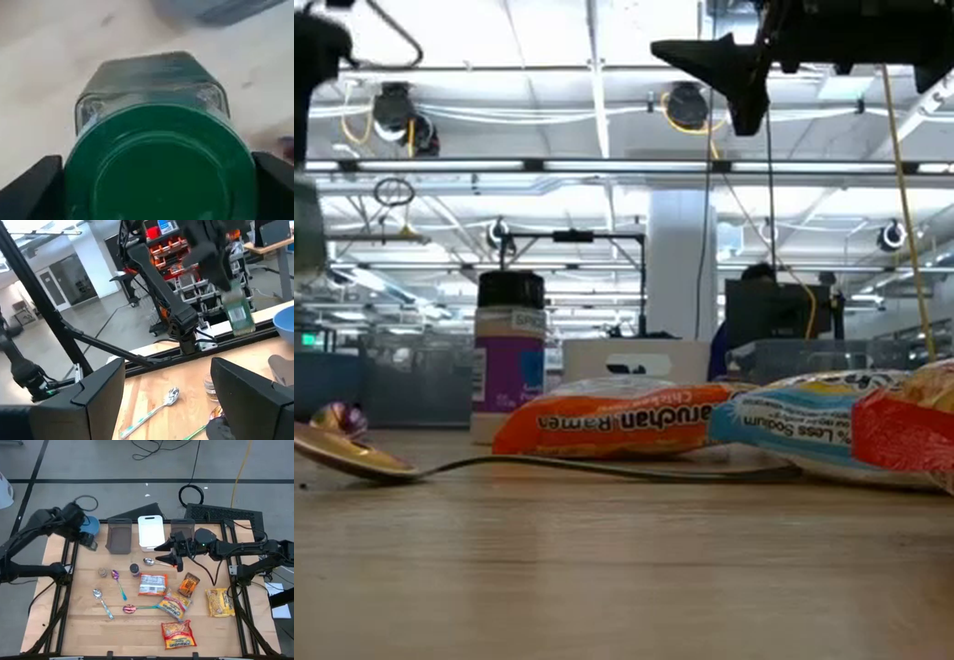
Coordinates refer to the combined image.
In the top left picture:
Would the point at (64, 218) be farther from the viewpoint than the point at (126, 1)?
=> no
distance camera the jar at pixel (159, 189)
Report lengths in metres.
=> around 0.093 m
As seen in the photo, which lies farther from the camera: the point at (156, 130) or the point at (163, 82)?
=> the point at (163, 82)
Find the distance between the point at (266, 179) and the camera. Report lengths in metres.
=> around 0.095 m
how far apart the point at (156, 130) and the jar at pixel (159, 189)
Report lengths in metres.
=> around 0.012 m
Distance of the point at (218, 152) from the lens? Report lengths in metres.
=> around 0.094 m
